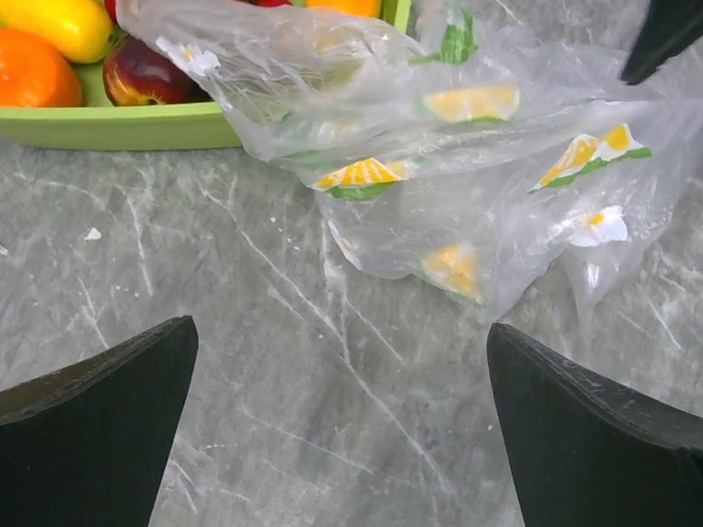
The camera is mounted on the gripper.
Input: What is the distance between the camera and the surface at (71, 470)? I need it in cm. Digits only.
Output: 8.7
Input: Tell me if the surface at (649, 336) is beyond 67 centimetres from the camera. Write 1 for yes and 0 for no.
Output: 0
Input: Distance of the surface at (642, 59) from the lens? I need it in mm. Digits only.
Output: 231
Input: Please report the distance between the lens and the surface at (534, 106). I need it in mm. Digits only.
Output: 284
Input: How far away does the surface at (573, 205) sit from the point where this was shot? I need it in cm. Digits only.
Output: 29.3
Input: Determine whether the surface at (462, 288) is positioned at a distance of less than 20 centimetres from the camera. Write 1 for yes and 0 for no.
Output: 0
